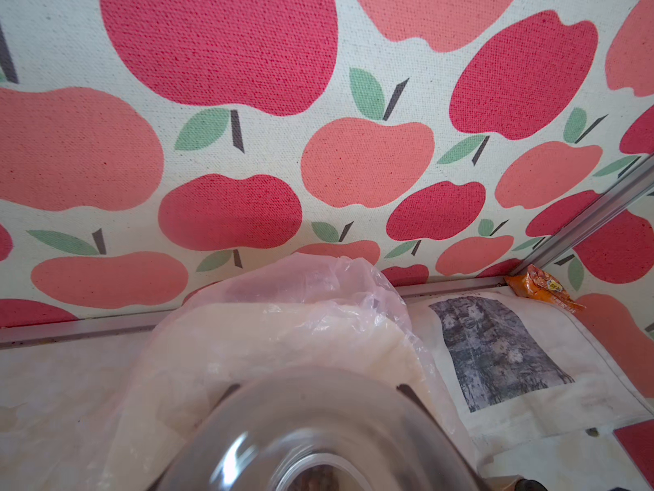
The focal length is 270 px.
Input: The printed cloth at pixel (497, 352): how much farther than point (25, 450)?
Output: Around 137 millimeters
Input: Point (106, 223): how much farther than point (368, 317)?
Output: Around 88 millimeters
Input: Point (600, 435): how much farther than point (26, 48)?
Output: Around 198 millimeters
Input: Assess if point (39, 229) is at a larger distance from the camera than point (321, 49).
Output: Yes
